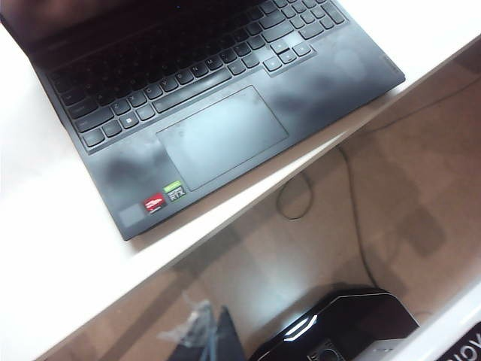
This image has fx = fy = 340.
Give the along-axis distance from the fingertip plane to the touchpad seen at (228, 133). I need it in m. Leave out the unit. 0.277
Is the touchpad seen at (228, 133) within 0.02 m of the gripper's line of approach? Nope
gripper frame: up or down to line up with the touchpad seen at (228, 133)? down
